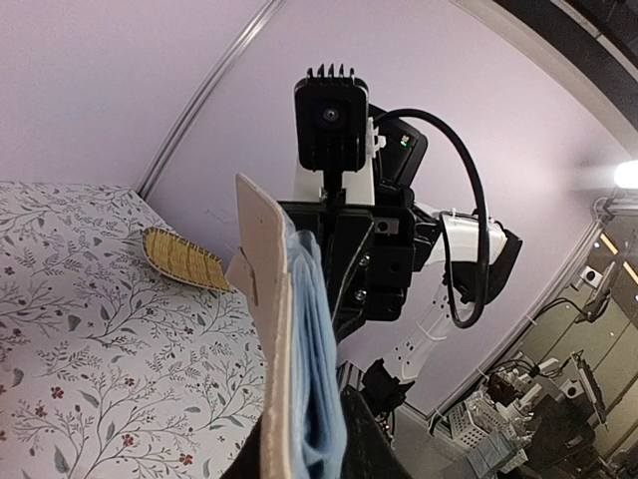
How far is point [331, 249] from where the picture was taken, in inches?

6.7in.

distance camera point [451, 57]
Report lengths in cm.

72.4cm.

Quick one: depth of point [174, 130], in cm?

85.2cm.

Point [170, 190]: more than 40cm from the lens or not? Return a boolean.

True

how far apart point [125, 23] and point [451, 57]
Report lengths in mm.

740mm.

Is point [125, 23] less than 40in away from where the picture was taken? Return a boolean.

True

